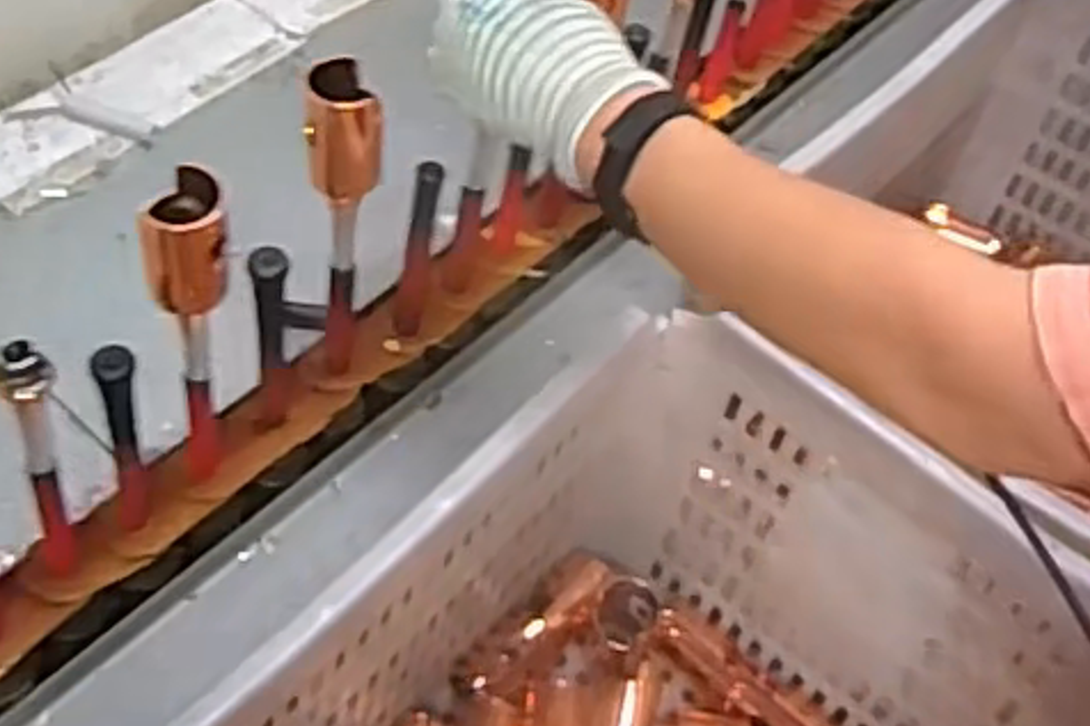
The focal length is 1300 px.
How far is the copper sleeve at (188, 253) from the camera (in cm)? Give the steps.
Opposite edges: (180, 166), (202, 318)
Physical size: about 7.5 cm
Apparent size = sqrt((202 - 180)^2 + (318 - 166)^2) = 154 px
Distance from the camera = focal length * physical size / apparent size = 1300 * 7.5 / 154 = 63.3 cm
